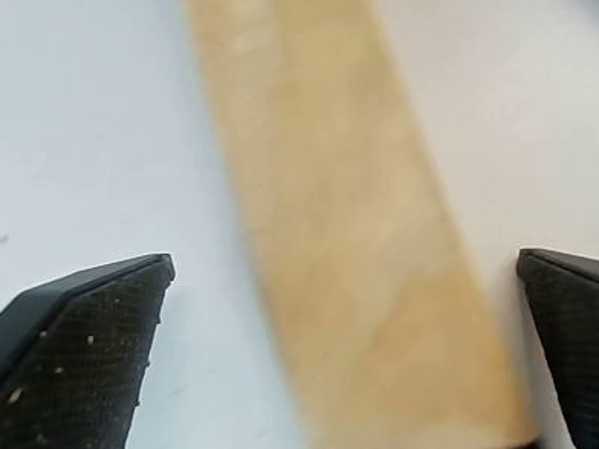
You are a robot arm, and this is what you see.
The distance from the camera to the slanted leg at (317, 217) comes out to three inches.
From the camera, the point at (190, 448) is more distant than the point at (462, 443) by one inch.
The distance from the camera to the point at (508, 188) comes out to four inches.
As the crow flies, the point at (190, 448) to the slanted leg at (317, 217) is two inches.
The distance between the lens and the point at (272, 95) is four inches.
Of the pair the point at (310, 414) and the point at (234, 367), the one farther out is the point at (234, 367).
The range from the camera to the point at (555, 304) is three inches.
